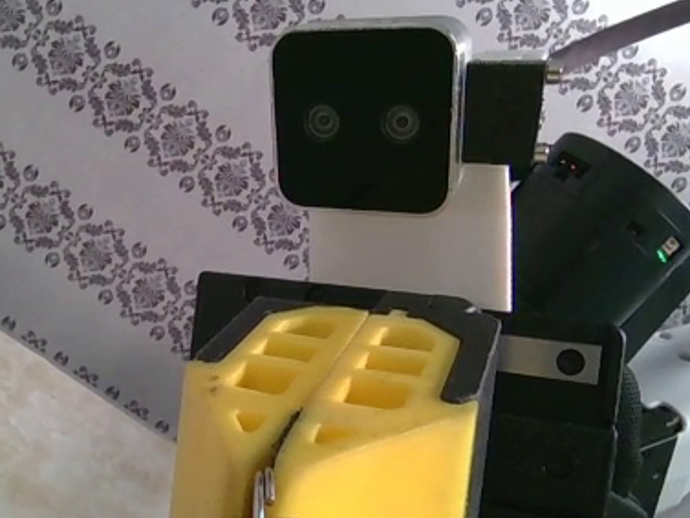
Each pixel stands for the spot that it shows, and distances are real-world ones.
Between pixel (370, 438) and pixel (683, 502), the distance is 37.1 centimetres.
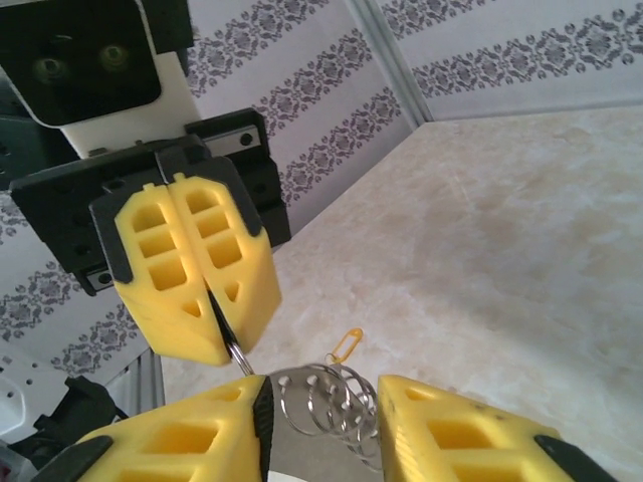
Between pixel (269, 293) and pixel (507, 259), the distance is 34.3 centimetres.
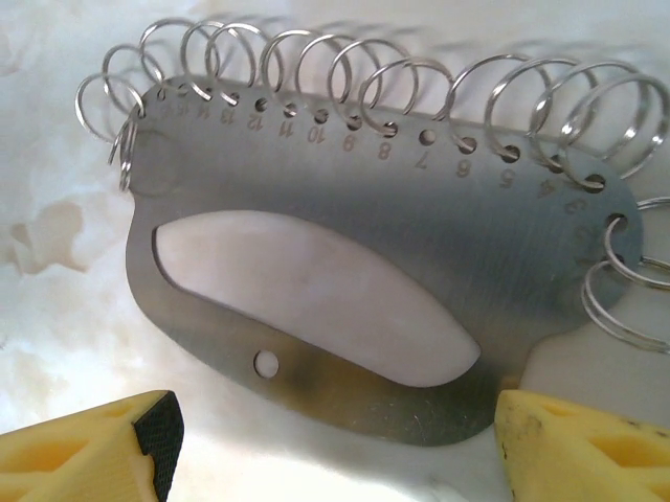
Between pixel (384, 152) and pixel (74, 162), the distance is 11.7 centimetres.
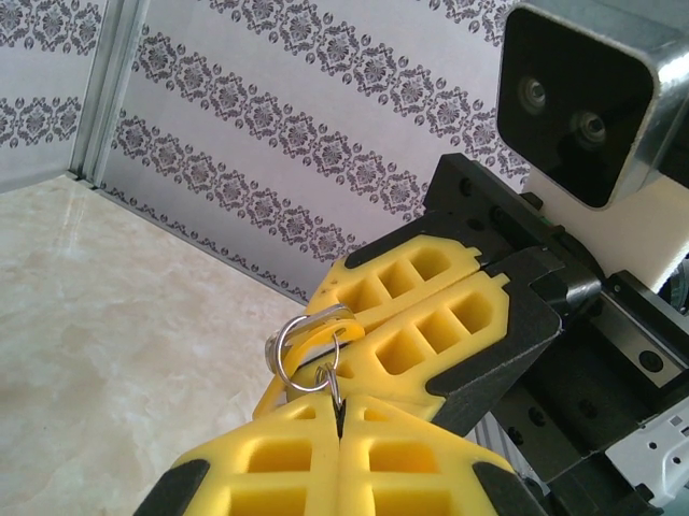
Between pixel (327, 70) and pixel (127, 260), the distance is 37.8 centimetres.
